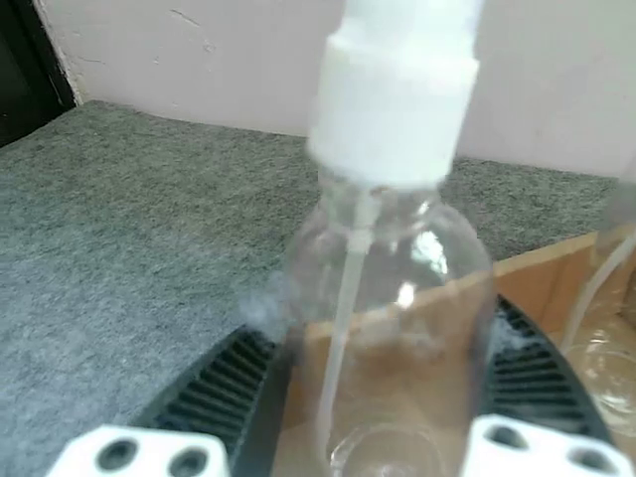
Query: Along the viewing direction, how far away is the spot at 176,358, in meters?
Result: 0.182 m
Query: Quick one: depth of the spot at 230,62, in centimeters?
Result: 30.4 cm
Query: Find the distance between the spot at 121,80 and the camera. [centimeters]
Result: 36.2 cm
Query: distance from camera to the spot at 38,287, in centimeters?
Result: 22.3 cm
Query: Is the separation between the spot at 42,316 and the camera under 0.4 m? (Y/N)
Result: Y
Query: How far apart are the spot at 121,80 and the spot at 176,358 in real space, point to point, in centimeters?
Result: 27.0 cm
